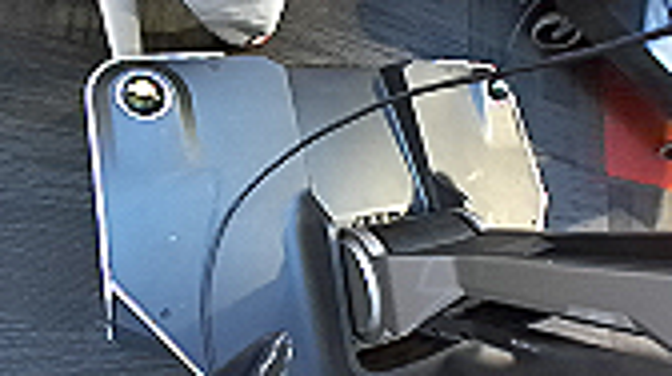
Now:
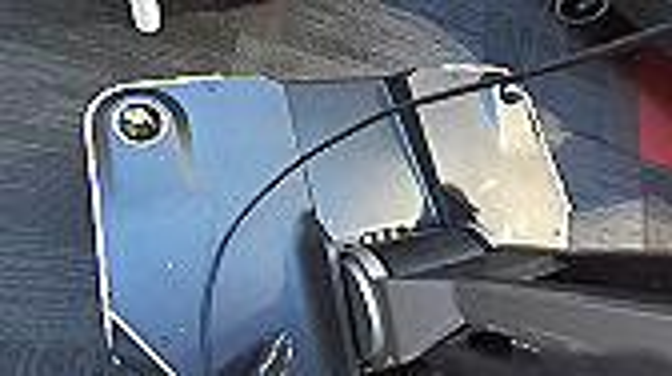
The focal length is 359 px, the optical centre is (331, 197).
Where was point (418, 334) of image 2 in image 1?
[417, 306]
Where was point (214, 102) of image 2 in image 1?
[217, 80]
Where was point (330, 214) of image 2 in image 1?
[326, 196]
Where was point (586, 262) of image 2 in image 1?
[572, 241]
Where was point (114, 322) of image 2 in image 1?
[114, 293]
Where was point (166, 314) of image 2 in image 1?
[167, 287]
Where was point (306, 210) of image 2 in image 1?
[305, 191]
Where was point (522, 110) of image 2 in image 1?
[506, 106]
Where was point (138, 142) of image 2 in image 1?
[141, 114]
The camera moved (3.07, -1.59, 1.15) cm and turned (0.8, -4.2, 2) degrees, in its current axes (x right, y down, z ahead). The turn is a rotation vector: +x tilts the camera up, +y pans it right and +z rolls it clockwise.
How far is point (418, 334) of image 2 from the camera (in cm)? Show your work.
In image 1: (417, 306)
Lens distortion: small
Corrected for the turn = (417, 306) rotated by (-0.8, 4.2, -2) degrees = (450, 310)
Disparity in x = 450 − 418 = 32 px
Pixels from centre = 450 − 331 = 119 px
Depth = (focal length × move right − pixels from centre × move ahead) ÷ disparity = (359 × 3.07 − 119 × 1.15) ÷ 32 = (1102.13 − 136.85) ÷ 32 = 965.28 ÷ 32 = 30.2 cm
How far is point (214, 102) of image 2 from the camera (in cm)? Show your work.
In image 1: (217, 80)
Lens distortion: small
Corrected for the turn = (217, 80) rotated by (-0.8, 4.2, -2) degrees = (242, 91)
Disparity in x = 242 − 214 = 28 px
Pixels from centre = 242 − 331 = -89 px
Depth = (focal length × move right − pixels from centre × move ahead) ÷ disparity = (359 × 3.07 − (-89) × 1.15) ÷ 28 = (1102.13 − (-102.35)) ÷ 28 = 1204.48 ÷ 28 = 43.0 cm
